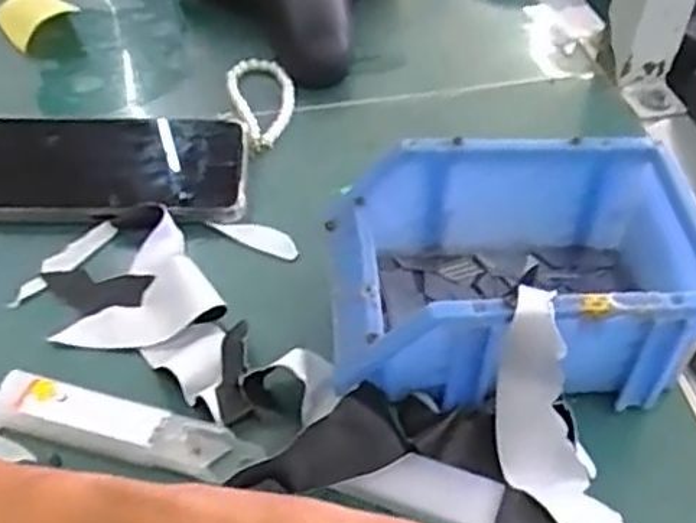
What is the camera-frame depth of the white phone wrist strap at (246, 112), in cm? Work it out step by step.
Opposite edges: (258, 58), (258, 152)
Actual size parallel to the image plane ≈ 6.3 cm
Size in the image = 152 − 58 = 94 px
Focal length ≈ 820 px
Distance = focal length × actual size / size in the image = 820 × 6.3 / 94 = 55.0 cm
